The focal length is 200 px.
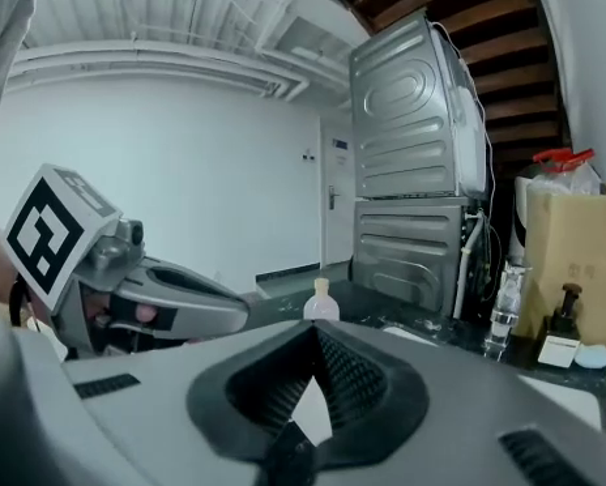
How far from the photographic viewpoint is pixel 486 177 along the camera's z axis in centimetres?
60.7

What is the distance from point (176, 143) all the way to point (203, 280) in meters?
2.050

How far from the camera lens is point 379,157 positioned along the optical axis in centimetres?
77.6

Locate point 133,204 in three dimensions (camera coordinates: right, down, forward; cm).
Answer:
(-155.6, -31.1, 148.3)

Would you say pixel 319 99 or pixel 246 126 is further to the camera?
pixel 319 99

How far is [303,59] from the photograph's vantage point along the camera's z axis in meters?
1.452

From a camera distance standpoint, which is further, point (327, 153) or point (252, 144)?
point (327, 153)

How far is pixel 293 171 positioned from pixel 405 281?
1.950 m

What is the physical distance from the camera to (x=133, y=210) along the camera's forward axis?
4.895 ft

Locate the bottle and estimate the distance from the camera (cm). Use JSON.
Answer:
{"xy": [319, 305], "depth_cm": 41.2}

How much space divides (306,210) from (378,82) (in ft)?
6.093

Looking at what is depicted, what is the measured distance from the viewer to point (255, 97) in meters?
1.901

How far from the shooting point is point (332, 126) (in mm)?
2522

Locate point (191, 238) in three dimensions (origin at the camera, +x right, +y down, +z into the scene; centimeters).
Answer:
(-110.5, -2.7, 182.3)

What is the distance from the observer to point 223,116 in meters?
1.776

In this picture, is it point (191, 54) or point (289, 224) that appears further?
point (289, 224)

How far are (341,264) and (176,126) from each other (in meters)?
2.660

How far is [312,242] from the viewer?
8.594 feet
